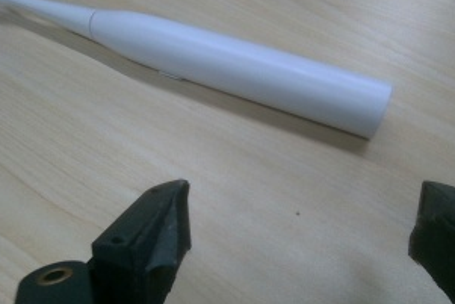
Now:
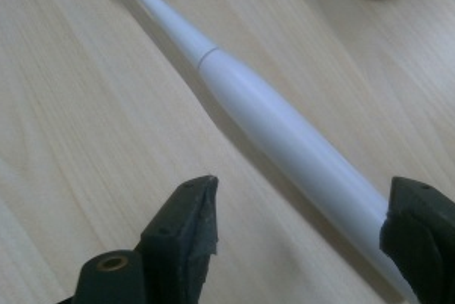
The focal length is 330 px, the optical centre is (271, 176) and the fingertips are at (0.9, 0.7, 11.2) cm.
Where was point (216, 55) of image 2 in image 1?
[99, 14]
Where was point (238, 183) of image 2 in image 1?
[183, 122]
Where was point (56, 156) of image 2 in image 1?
out of view
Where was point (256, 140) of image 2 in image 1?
[178, 70]
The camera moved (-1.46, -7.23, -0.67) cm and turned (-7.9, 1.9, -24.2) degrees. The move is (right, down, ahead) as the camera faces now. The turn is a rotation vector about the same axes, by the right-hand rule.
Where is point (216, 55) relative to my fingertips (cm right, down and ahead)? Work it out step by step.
Same point in image 1: (99, 14)
Lens distortion: small
Without the rotation = (99, 14) rotated by (7.9, -1.9, 24.2) degrees = (169, -117)
Shift in y = -117 - 55 = -172 px
Pixels from centre = -117 - 176 = -293 px
Depth = (focal length × move down - pixels from centre × move ahead) / shift = (330 × (-7.23) - (-293) × (-0.67)) / (-172) = (-2385.9 - 196.31) / (-172) = -2582.21 / (-172) = 15.0 cm
Right of the camera = (x - centre x) × depth / focal length = (216 - 271) × 15.0 / 330 = -2.5 cm
Down from the camera = (y - centre y) × depth / focal length = (55 - 176) × 15.0 / 330 = -5.5 cm
From the fingertips = (right, down, depth) - fingertips = (-2.5, -5.5, 15.0) - (0.9, 0.7, 11.2) = (-3.4, -6.2, 3.8) cm
Between the fingers? no
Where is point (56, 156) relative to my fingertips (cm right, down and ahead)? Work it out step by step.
Same point in image 1: out of view, so can't triangulate
Depth ≈ 14.5 cm
Right of the camera = (x - centre x) × depth / focal length = (56 - 271) × 14.5 / 330 = -9.4 cm
Down from the camera = (y - centre y) × depth / focal length = (156 - 176) × 14.5 / 330 = -0.9 cm
From the fingertips = (right, down, depth) - fingertips = (-9.4, -0.9, 14.5) - (0.9, 0.7, 11.2) = (-10.3, -1.6, 3.3) cm
Between the fingers? no
